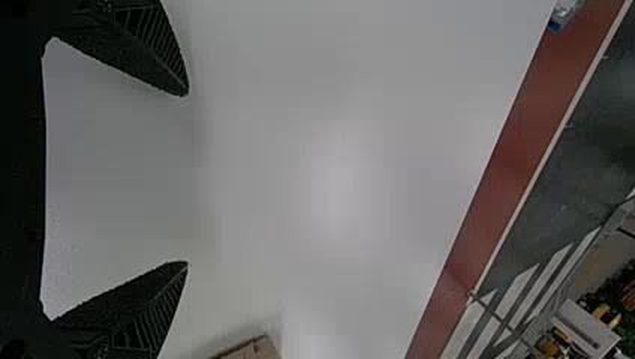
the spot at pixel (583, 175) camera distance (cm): 329
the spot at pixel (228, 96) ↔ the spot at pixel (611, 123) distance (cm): 393
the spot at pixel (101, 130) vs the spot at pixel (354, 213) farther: spot at pixel (354, 213)
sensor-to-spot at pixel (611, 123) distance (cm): 296
